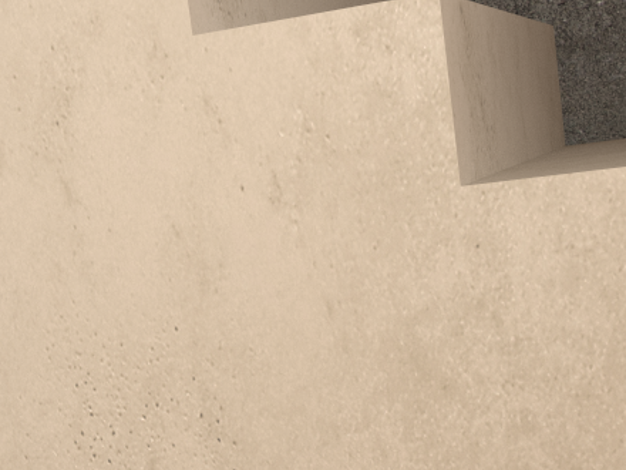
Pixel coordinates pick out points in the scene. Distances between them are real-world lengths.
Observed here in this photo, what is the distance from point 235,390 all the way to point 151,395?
0.10 meters

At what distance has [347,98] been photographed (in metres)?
1.23

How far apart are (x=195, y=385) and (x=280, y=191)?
0.23 m

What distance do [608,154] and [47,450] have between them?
71cm

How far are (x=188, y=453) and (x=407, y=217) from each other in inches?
13.8

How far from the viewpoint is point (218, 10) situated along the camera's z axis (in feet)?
4.41

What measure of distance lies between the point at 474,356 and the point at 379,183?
191 millimetres

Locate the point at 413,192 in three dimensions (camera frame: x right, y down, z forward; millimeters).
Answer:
(95, -39, 1222)

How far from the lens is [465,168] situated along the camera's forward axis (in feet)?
4.06

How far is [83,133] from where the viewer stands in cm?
132

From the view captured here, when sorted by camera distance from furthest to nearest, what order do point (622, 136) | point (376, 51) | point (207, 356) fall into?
1. point (622, 136)
2. point (207, 356)
3. point (376, 51)

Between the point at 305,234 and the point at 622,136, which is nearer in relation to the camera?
the point at 305,234

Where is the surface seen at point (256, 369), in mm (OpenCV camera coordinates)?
(-58, 138, 1292)

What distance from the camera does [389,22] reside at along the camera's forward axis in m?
1.21

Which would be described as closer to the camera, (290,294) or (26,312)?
(290,294)

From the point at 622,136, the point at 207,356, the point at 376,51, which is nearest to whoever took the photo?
the point at 376,51

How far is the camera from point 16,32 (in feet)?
4.37

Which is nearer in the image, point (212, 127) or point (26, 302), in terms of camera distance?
point (212, 127)

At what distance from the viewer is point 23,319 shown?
1370 millimetres

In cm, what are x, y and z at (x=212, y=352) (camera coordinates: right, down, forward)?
(-10, 12, 130)

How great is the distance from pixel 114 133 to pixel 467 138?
36 centimetres

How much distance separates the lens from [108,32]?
130 centimetres

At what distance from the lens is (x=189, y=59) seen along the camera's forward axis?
50.2 inches
